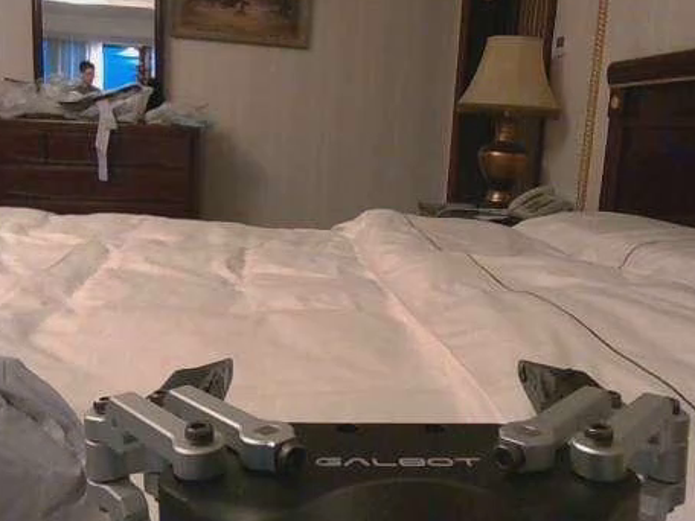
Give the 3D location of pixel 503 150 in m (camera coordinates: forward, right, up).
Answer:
(2.561, 0.675, 0.479)

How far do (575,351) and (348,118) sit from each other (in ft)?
10.647

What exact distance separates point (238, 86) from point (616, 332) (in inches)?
127.74

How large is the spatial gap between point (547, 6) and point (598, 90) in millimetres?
599

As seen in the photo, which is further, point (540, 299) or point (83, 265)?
point (83, 265)

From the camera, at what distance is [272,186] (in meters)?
3.785

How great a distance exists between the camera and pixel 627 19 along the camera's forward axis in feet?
6.982

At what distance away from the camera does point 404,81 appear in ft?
12.431

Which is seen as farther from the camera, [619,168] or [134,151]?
[134,151]

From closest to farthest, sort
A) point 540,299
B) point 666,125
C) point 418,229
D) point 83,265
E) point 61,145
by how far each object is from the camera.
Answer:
point 540,299 → point 83,265 → point 418,229 → point 666,125 → point 61,145

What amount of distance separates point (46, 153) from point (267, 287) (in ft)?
8.058

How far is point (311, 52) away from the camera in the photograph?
3645 mm

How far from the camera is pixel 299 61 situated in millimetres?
3645

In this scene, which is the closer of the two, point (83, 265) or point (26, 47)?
point (83, 265)

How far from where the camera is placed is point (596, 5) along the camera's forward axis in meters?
2.309

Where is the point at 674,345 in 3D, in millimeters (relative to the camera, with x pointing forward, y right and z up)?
(710, 389, -100)

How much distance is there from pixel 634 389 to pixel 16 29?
3.777m

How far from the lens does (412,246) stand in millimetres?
1325

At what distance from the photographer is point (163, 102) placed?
347.4 cm

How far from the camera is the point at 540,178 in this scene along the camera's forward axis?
9.065 ft

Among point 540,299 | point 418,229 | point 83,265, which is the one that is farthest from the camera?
point 418,229

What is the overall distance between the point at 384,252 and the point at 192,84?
2.669m

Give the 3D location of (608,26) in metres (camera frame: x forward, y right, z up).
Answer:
(2.231, 1.000, 0.896)
